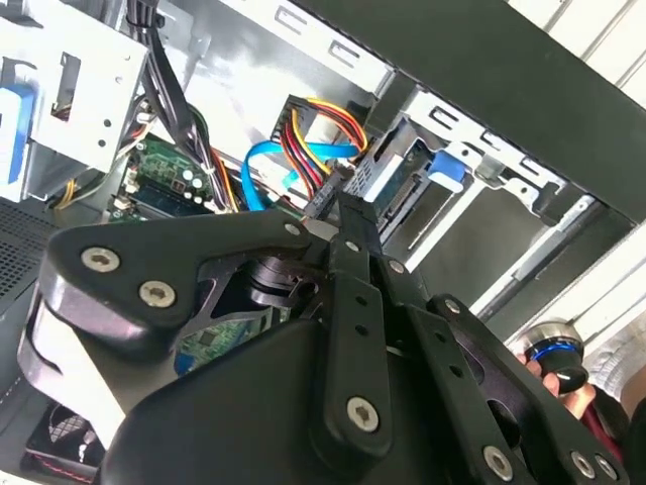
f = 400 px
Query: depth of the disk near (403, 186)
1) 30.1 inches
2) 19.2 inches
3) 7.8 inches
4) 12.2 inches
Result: 3) 7.8 inches
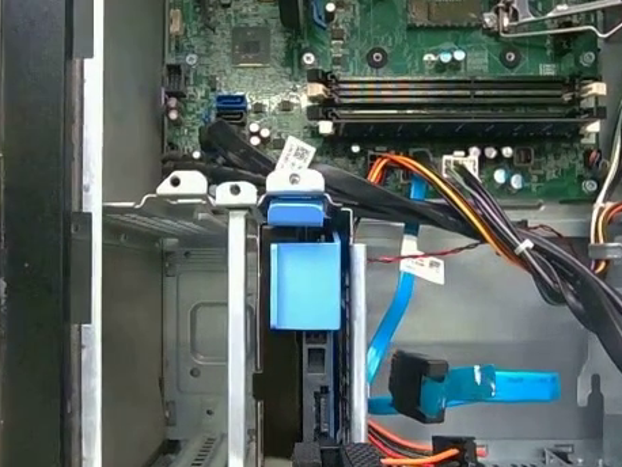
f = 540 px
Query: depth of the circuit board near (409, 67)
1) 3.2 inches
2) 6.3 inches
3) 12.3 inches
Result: 3) 12.3 inches
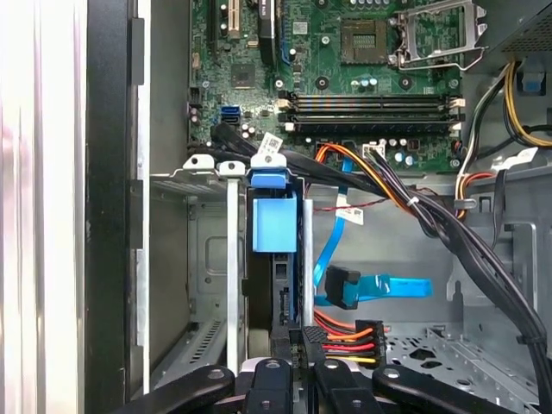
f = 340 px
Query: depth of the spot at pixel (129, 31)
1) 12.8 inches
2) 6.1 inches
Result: 2) 6.1 inches
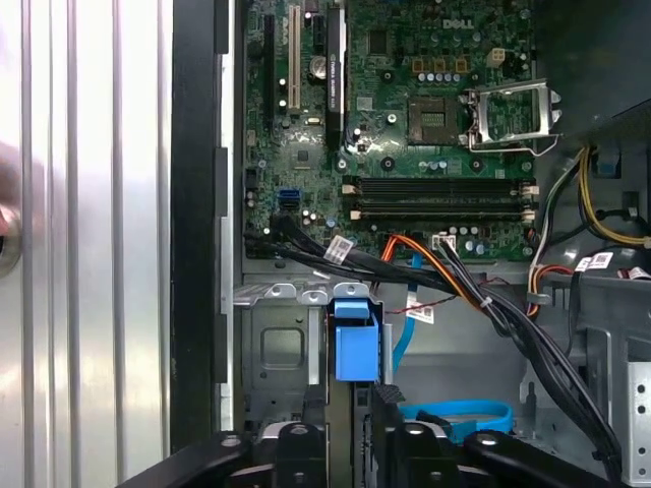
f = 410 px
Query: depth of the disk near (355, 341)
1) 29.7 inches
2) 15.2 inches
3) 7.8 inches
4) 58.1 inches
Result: 3) 7.8 inches
